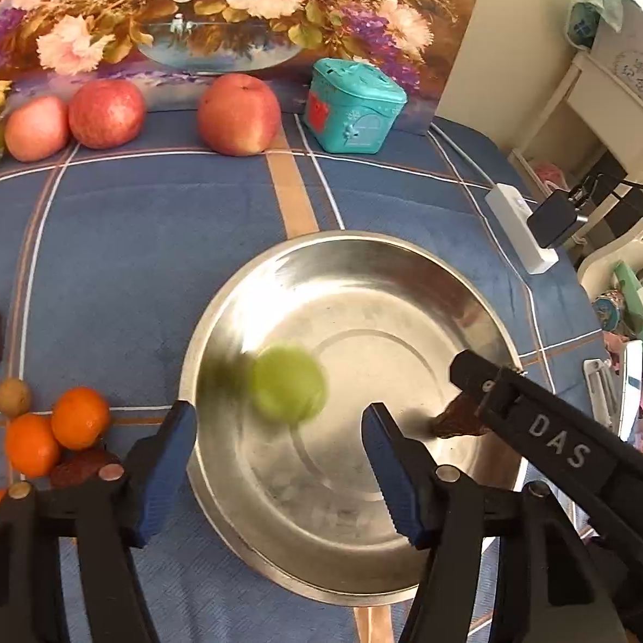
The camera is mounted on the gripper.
is the tray @ <385, 315> down or up from the tangerine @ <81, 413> in the frame
up
Would you say the tray @ <385, 315> is farther from the viewer than the tangerine, or closer to the viewer?
farther
If the robot picked up the tangerine, would it need to carry it left or right to reach the green fruit @ <289, 386>?
right
Horizontally in the photo, is the path from the tray @ <385, 315> to the tangerine to the right or to the left?
left
For grasp planning: is the width of the green fruit @ <289, 386> more than 20 millimeters?
Yes.
